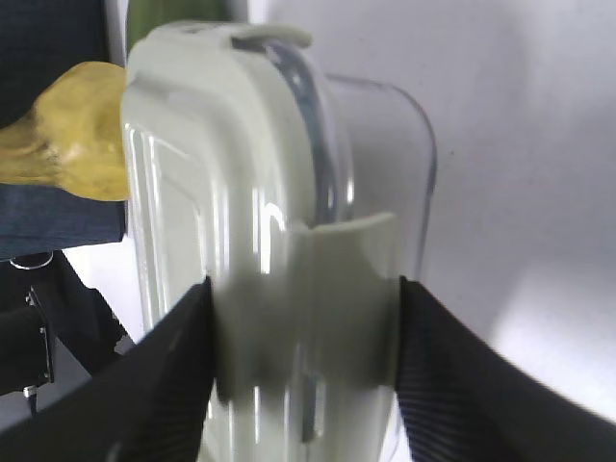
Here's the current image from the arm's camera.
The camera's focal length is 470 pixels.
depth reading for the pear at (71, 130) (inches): 9
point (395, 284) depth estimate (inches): 4
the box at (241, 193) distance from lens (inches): 4
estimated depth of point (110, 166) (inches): 9
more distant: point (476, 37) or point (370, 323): point (476, 37)
